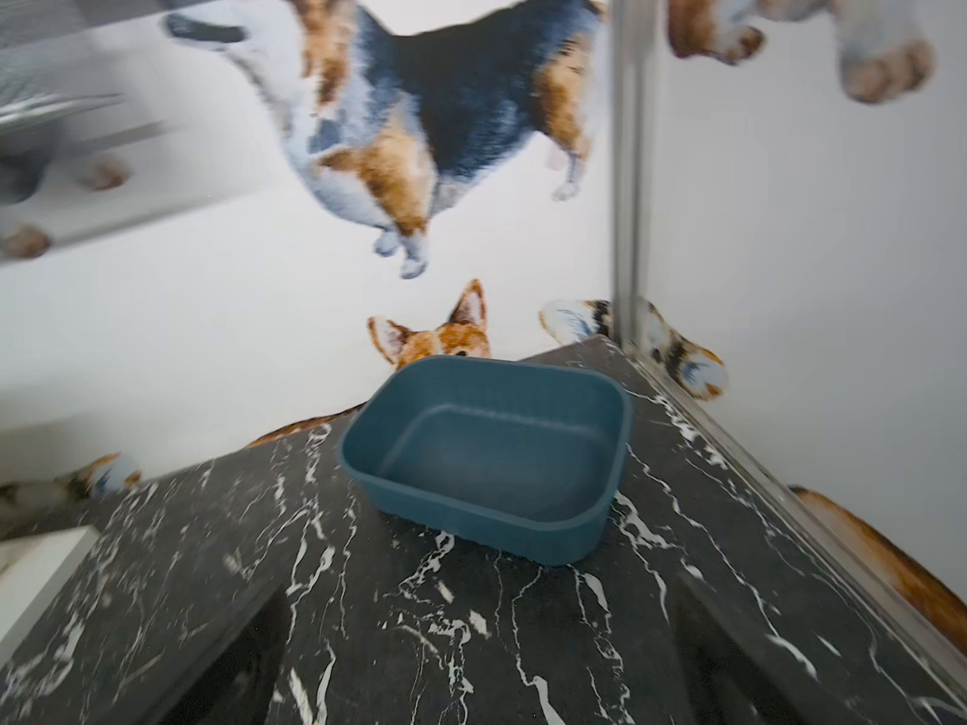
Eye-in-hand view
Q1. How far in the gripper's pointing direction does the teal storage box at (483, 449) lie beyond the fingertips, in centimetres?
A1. 27.5

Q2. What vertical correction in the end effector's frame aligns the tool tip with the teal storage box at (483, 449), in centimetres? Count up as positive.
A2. -16.8

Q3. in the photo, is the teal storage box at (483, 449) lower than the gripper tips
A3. no

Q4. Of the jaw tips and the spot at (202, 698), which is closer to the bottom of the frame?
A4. the spot at (202, 698)

